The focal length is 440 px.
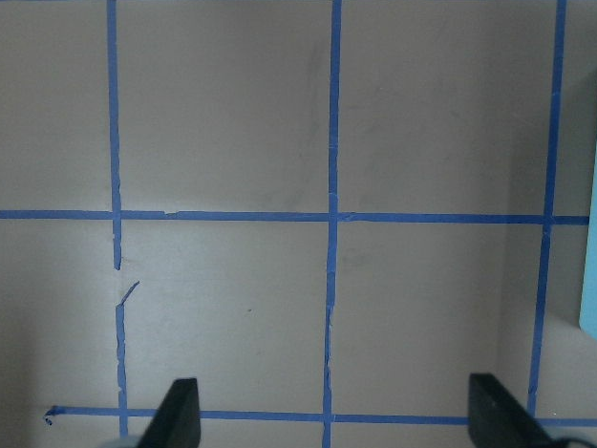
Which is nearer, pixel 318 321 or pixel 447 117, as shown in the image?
pixel 447 117

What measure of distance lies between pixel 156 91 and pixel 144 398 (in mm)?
361

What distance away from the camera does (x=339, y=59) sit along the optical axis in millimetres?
481

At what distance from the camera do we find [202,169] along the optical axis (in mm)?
499

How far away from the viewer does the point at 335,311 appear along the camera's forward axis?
0.514 meters

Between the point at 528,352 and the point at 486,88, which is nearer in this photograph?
the point at 486,88

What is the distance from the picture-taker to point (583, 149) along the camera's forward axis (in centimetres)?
48.5

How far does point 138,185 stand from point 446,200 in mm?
347

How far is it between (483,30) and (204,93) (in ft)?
1.008

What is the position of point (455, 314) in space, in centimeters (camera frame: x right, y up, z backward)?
(18.0, -10.4, -51.0)

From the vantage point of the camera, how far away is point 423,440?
529 millimetres

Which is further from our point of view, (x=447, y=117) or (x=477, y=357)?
(x=477, y=357)

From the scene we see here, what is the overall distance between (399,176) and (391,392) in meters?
0.253

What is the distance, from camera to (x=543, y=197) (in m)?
0.492

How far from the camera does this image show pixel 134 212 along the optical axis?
0.508m

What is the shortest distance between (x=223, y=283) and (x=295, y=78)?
244mm

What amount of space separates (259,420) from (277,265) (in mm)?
192

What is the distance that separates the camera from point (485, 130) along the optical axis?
1.592ft

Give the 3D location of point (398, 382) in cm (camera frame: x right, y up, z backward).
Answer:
(11.8, -18.7, -52.2)

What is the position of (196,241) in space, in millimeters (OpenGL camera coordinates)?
(-117, -20, -509)

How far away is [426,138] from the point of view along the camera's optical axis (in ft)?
1.601
